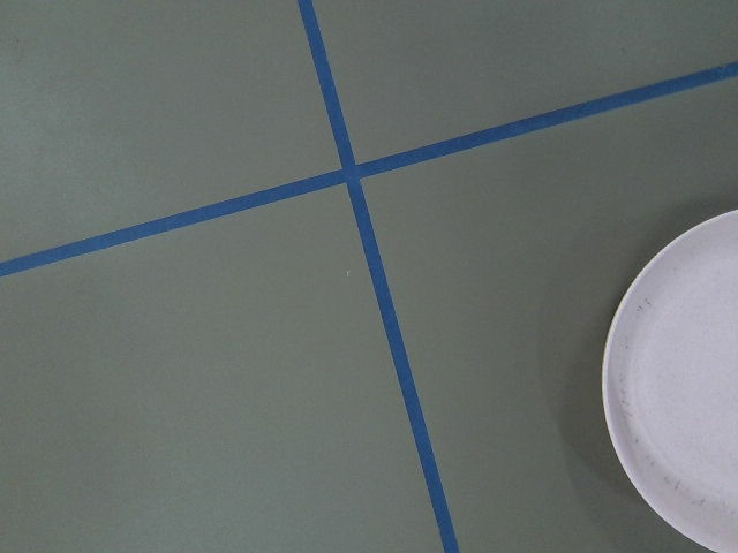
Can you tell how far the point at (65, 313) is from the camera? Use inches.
Its depth is about 15.2 in.
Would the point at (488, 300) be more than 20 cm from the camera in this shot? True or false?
True.
